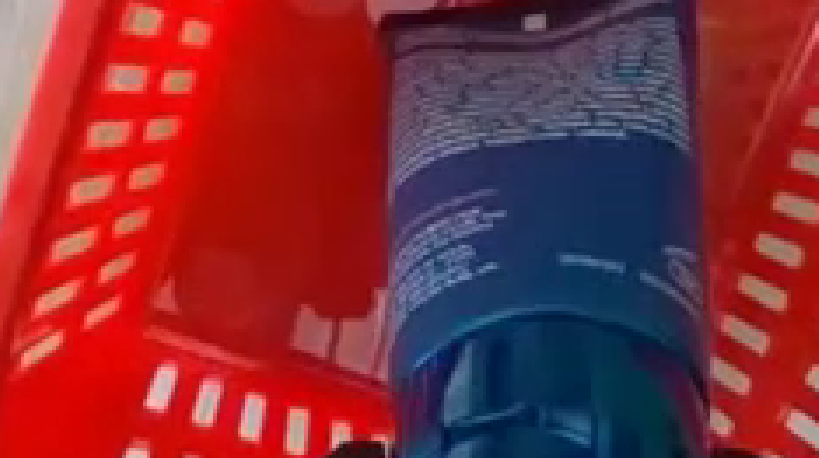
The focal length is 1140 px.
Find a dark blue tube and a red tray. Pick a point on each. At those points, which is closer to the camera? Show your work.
Dark blue tube: at (537, 270), depth ≈ 9.3 cm
Red tray: at (162, 428), depth ≈ 16.2 cm
Comparison: 9.3 < 16.2
Closer: dark blue tube
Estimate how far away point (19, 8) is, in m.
0.17
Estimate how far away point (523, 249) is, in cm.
9.4
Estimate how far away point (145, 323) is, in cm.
17.5
